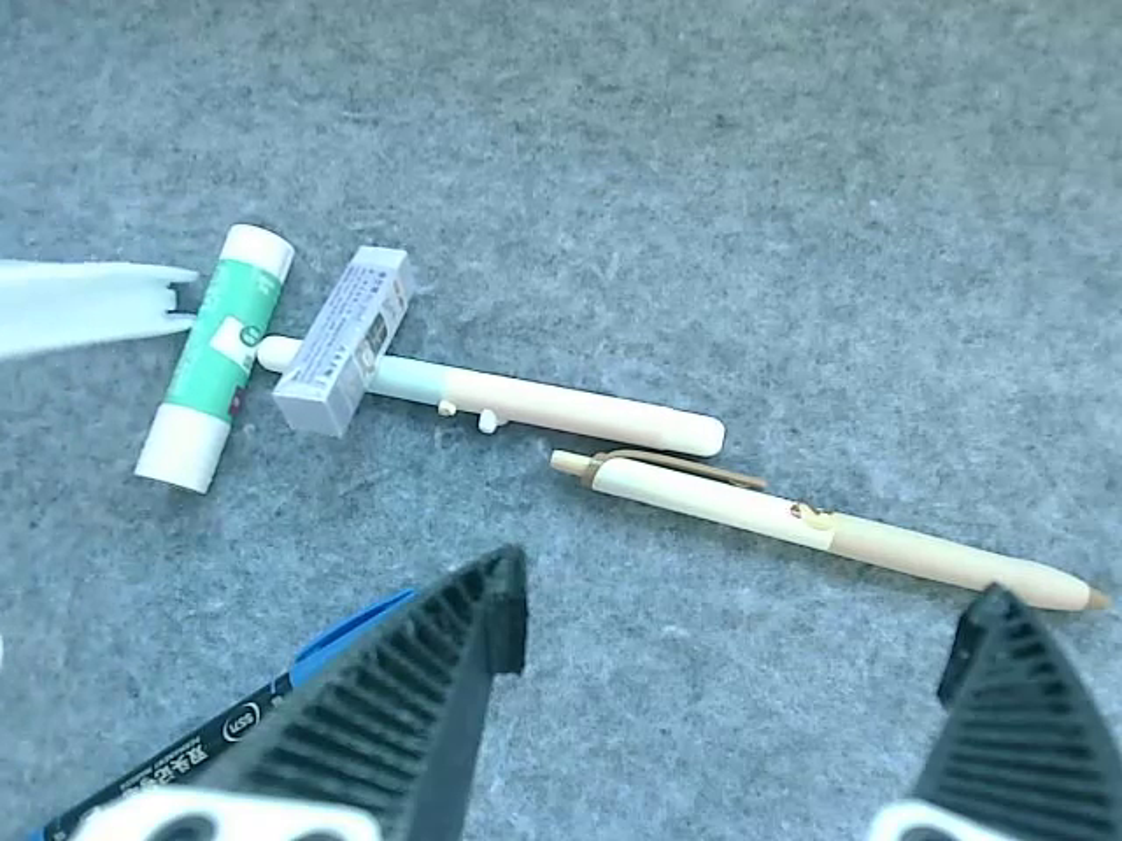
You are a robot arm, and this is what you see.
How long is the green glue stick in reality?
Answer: I'd guess 0.079 meters.
